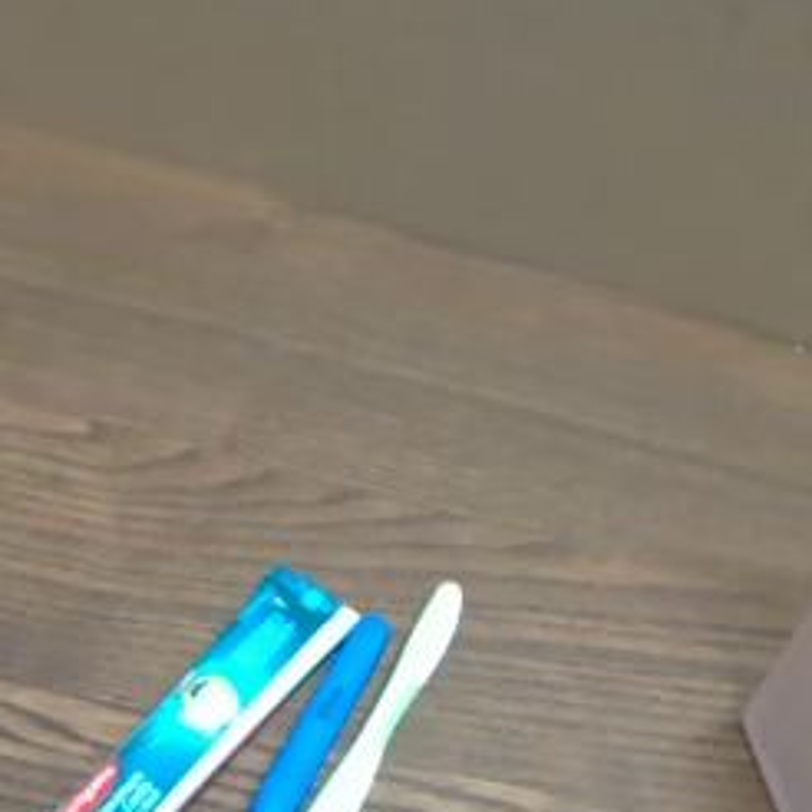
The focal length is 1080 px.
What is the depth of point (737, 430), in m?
0.527
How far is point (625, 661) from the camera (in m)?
0.363
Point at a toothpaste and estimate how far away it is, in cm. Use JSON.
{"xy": [292, 625], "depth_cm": 31.7}
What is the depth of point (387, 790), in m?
0.291
